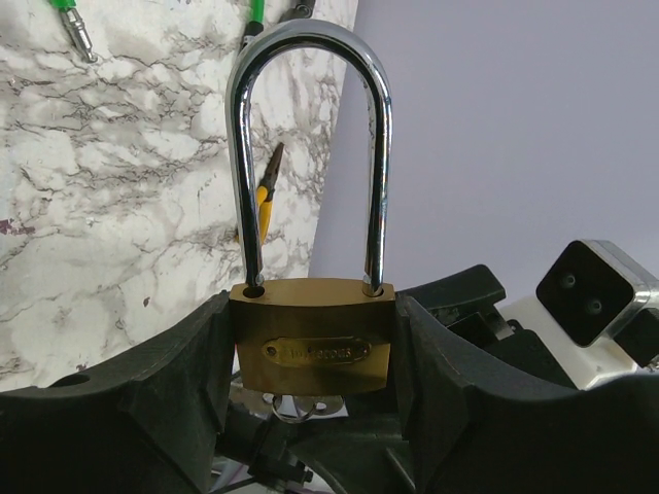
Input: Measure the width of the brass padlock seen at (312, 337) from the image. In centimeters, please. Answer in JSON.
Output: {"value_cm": 4.5}
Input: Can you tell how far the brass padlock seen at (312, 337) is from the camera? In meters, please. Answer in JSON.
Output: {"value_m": 0.135}
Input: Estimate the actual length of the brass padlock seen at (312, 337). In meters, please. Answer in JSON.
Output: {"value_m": 0.118}
